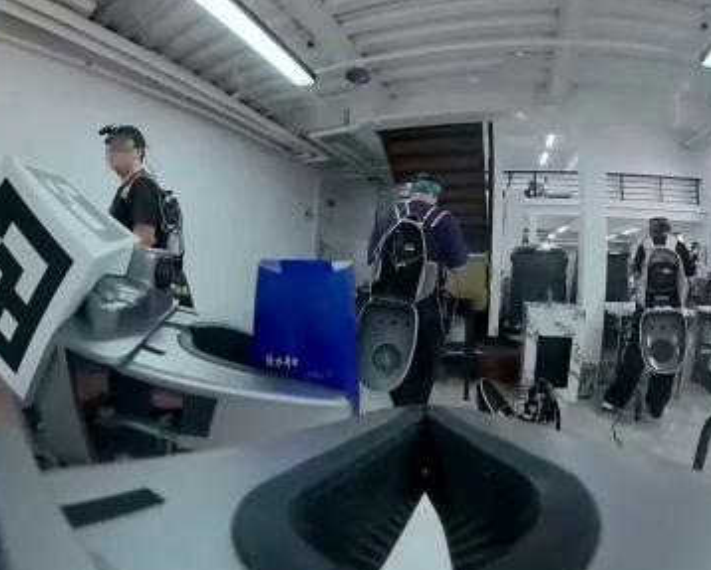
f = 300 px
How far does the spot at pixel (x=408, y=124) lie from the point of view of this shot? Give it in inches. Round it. It's about 118 in away.
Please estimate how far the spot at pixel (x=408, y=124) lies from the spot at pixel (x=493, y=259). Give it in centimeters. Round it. It comes to 178 cm.
